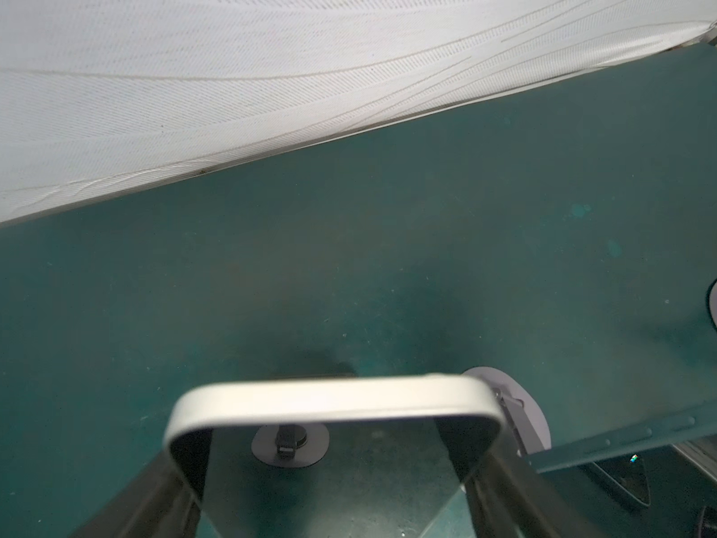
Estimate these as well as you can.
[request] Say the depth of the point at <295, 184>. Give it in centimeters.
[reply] About 26.5 cm
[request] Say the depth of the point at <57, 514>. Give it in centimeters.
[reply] About 17.9 cm
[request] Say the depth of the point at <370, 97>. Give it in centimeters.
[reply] About 27.8 cm
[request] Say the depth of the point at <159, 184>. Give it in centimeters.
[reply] About 25.4 cm
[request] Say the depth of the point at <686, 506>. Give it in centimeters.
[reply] About 23.9 cm
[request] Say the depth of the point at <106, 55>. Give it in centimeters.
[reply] About 15.7 cm
